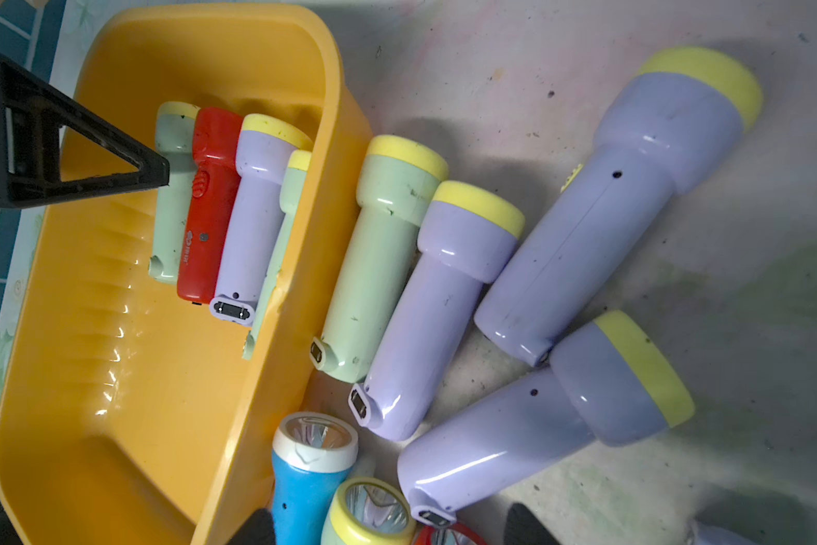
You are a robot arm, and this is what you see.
Question: What's the distance between the gripper's fingertips and the red flashlight at (217,124)? I need it in centimeters. Leave out the unit.
Answer: 24.0

